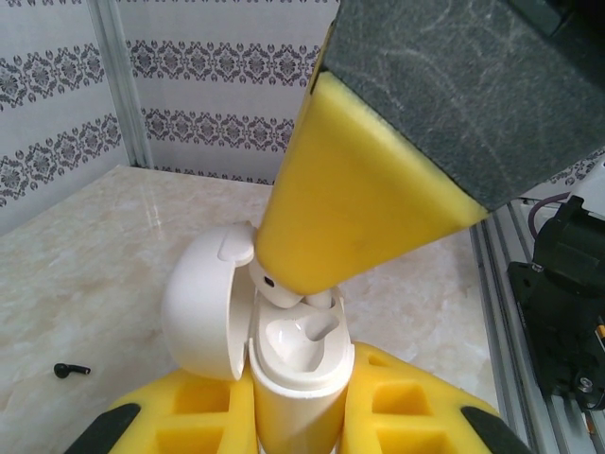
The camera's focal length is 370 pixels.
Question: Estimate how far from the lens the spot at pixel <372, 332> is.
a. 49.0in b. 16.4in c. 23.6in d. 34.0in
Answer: b.

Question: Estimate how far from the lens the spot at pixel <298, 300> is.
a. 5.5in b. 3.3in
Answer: b.

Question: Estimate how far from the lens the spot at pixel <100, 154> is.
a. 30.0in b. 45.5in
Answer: a.

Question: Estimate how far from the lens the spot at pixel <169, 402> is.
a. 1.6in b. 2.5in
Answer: b.

